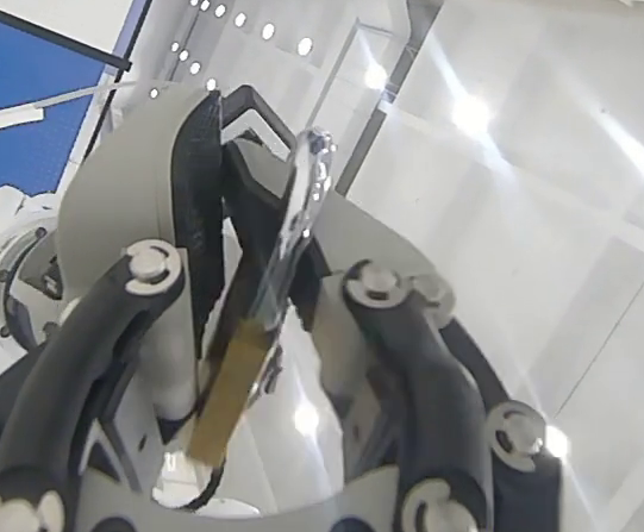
The camera sees pixel 524,336 at a depth of 4.230 m.
Measured from the camera, pixel 75,37 is 2.576 m away.
The distance between the camera and pixel 462,169 comes out to 4.578 m.
